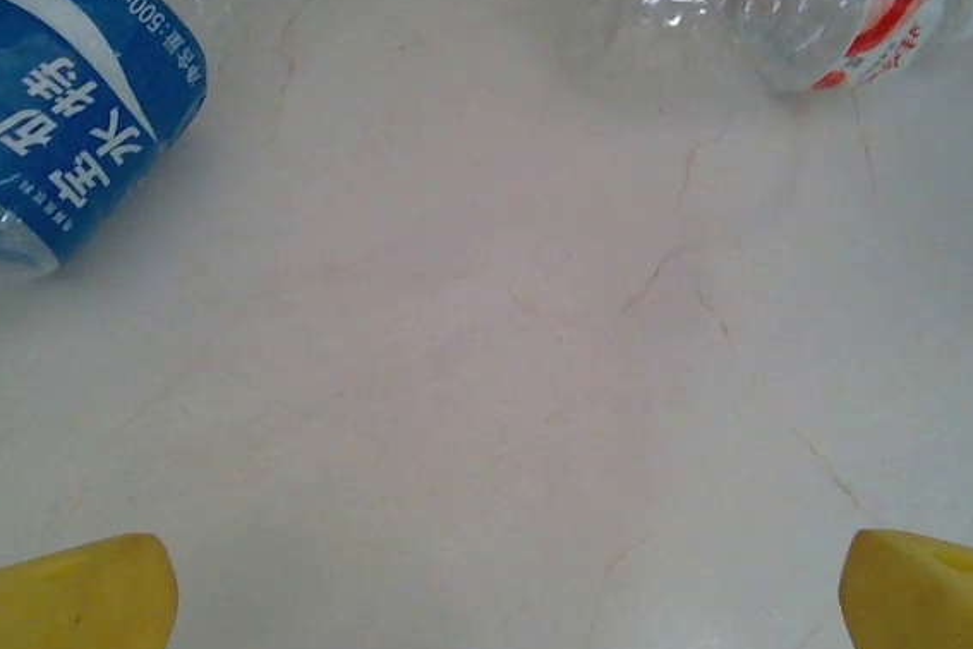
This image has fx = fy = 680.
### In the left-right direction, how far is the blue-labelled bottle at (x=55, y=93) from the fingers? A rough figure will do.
10 centimeters left.

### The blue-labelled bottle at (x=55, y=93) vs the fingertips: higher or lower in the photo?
Higher.

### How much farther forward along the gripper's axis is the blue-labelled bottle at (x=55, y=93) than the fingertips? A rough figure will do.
8 centimeters.

